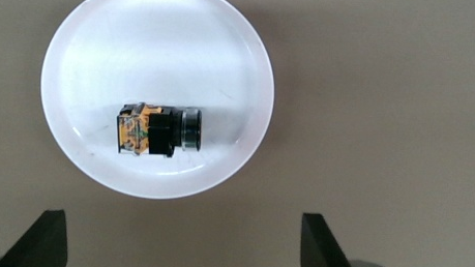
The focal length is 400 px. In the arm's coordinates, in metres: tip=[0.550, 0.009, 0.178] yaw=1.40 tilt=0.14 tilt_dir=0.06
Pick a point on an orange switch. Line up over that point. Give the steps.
Orange switch: at (157, 130)
Going straight down, the gripper lands at: (191, 93)
Gap right in the image ≈ -0.027 m
Gap up in the image ≈ -0.021 m
Image right, in the arm's axes = (cos(yaw), sin(yaw)) = (cos(1.40), sin(1.40)) = (0.170, 0.985)
Image up, in the arm's axes = (-sin(yaw), cos(yaw)) = (-0.985, 0.170)
Move = gap right × image right + gap up × image up = -0.027 × (0.170, 0.985) + (-0.021) × (-0.985, 0.170) = (0.016, -0.030) m
Target = tip + move = (0.550, 0.009) + (0.016, -0.030) = (0.566, -0.021) m
Distance to move = √(0.016² + (-0.030)²) = 0.034 m
Already lined up (within 0.02 m)? 0.034 ≥ 0.02, so no
